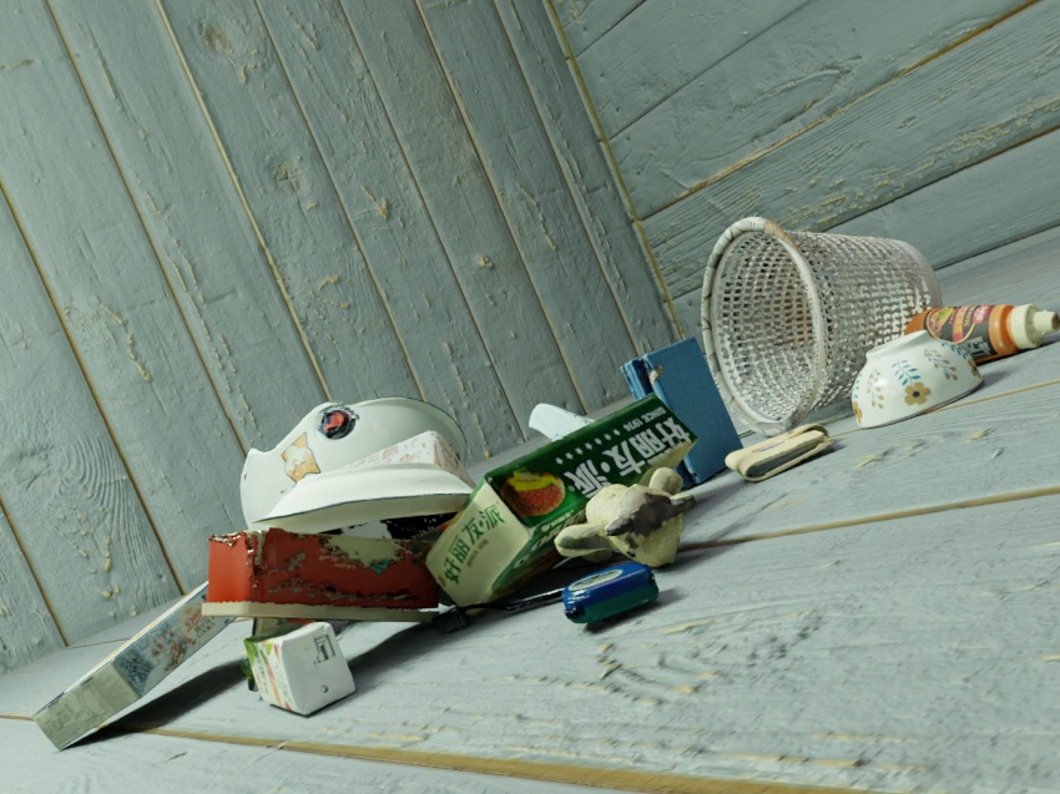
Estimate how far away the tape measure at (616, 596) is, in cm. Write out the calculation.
Endpoints: (564, 609), (654, 576)
Real size: about 5.7 cm
Size in the image = sqrt((654 - 564)^2 + (609 - 576)^2) = 96 px
Focal length: about 1140 px
Distance = focal length * real size / size in the image = 1140 * 5.7 / 96 = 67.7 cm
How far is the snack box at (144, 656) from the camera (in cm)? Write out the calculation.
Endpoints: (50, 742), (212, 616)
Real size: about 19.3 cm
Size in the image = sqrt((212 - 50)^2 + (742 - 616)^2) = 205 px
Distance = focal length * real size / size in the image = 1140 * 19.3 / 205 = 107.3 cm
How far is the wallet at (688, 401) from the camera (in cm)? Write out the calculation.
Endpoints: (656, 350), (712, 477)
Real size: about 13.5 cm
Size in the image = sqrt((712 - 656)^2 + (477 - 350)^2) = 139 px
Distance = focal length * real size / size in the image = 1140 * 13.5 / 139 = 110.7 cm
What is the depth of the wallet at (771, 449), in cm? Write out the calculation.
Endpoints: (728, 468), (828, 432)
Real size: about 9.4 cm
Size in the image = sqrt((828 - 728)^2 + (468 - 432)^2) = 106 px
Distance = focal length * real size / size in the image = 1140 * 9.4 / 106 = 101.1 cm
